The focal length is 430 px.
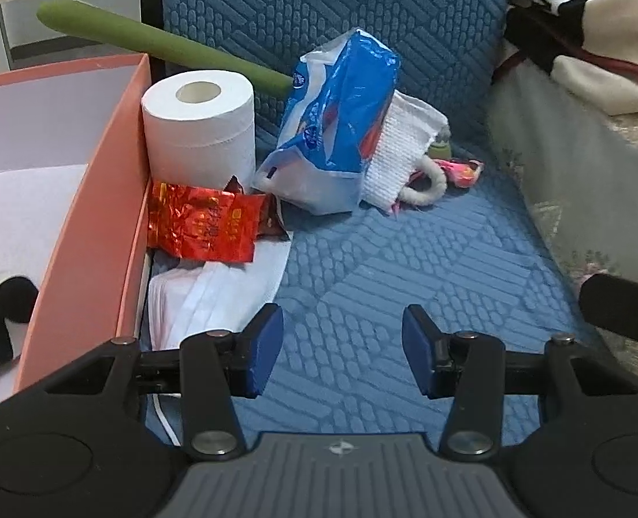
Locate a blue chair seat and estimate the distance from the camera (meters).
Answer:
[403, 267], 0.349 meters

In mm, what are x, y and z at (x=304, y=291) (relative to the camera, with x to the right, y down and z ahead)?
(-10, 24, 318)

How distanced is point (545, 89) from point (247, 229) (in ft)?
1.07

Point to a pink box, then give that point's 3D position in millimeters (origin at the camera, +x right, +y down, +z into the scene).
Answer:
(105,209), at (-129, -27, 238)

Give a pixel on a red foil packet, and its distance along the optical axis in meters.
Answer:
(203, 227), 0.317 meters

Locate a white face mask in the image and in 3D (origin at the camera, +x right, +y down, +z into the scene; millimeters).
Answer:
[212,296], at (-68, 25, 272)

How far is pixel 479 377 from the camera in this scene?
0.08 m

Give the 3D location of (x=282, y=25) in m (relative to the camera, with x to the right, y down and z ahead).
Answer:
(-0.038, -0.224, 0.373)

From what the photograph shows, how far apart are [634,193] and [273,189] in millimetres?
299

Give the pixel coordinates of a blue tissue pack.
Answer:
[339, 140]

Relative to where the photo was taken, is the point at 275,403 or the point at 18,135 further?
the point at 18,135

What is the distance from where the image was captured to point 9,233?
33.7 cm

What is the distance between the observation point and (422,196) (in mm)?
393

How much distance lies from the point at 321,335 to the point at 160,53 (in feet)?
0.92

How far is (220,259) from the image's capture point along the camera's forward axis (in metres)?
0.31

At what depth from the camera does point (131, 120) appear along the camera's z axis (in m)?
0.29

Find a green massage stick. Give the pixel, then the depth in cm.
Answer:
[154, 36], 33.3 cm

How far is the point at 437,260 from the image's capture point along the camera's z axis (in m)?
0.36

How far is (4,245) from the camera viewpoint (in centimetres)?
32.7

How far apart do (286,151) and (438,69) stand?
0.754ft

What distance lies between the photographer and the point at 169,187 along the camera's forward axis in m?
0.32

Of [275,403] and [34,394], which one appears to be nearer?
[34,394]
